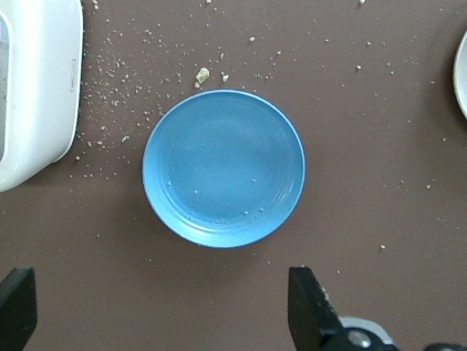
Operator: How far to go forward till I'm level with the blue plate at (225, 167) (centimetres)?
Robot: 37.5 centimetres.
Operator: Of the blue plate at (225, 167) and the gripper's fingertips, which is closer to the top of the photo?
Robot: The blue plate at (225, 167).
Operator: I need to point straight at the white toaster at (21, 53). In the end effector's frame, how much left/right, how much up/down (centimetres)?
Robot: Left 13.7 centimetres, up 9.6 centimetres.
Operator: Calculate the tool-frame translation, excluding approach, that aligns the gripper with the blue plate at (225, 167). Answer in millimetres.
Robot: Right 53 millimetres, down 38 millimetres.
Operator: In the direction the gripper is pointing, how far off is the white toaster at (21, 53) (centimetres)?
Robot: 21.5 centimetres.
